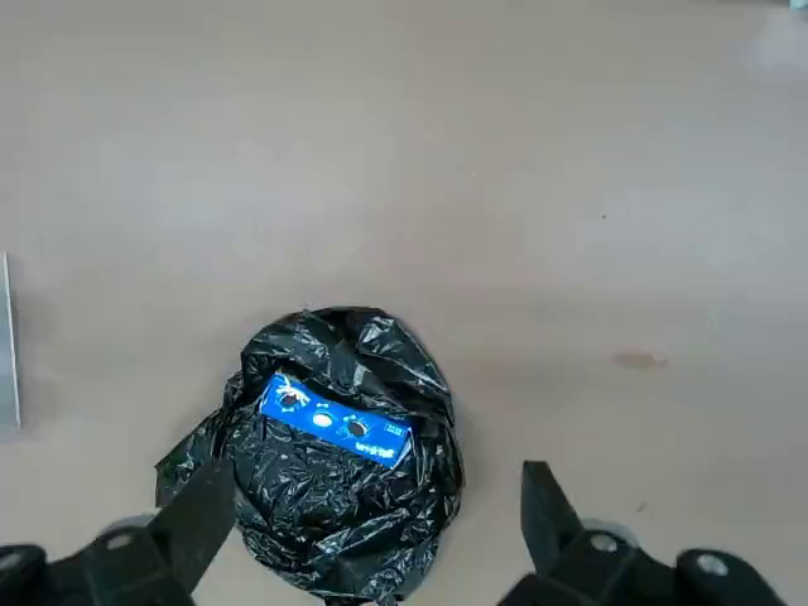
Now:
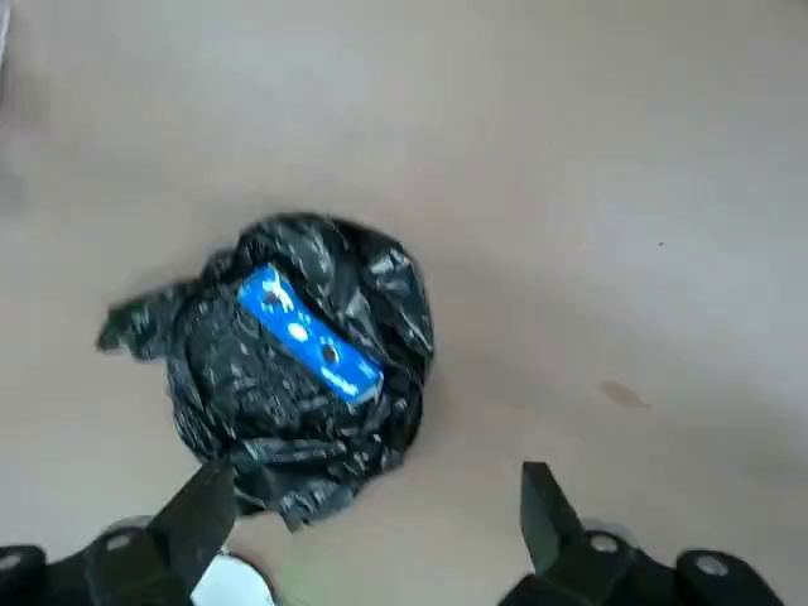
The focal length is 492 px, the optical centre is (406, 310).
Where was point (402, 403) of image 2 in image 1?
[441, 448]
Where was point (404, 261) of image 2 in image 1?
[390, 323]
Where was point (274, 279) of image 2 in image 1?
[285, 383]
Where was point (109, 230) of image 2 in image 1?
[134, 398]
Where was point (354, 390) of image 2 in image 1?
[391, 453]
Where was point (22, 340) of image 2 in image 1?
[91, 526]
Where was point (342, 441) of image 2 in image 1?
[403, 506]
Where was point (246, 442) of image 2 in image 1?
[318, 542]
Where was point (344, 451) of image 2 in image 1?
[407, 515]
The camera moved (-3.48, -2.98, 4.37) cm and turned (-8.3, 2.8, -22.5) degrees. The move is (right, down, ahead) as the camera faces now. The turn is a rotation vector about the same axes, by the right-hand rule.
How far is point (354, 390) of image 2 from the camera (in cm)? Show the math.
In image 1: (391, 453)
Lens distortion: small
Without the rotation = (391, 453) rotated by (8.3, -2.8, 22.5) degrees = (329, 360)
Shift in y = 360 - 390 = -30 px
Pixels from centre = 360 - 310 = 50 px
Depth = (focal length * move down - pixels from centre * move ahead) / shift = (492 * (-2.98) - 50 * 4.37) / (-30) = (-1466.16 - 218.5) / (-30) = -1684.66 / (-30) = 56.2 cm
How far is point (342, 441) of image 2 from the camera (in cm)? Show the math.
In image 1: (403, 506)
Lens distortion: small
Without the rotation = (403, 506) rotated by (8.3, -2.8, 22.5) degrees = (322, 410)
Shift in y = 410 - 441 = -31 px
Pixels from centre = 410 - 310 = 100 px
Depth = (focal length * move down - pixels from centre * move ahead) / shift = (492 * (-2.98) - 100 * 4.37) / (-31) = (-1466.16 - 437) / (-31) = -1903.16 / (-31) = 61.4 cm
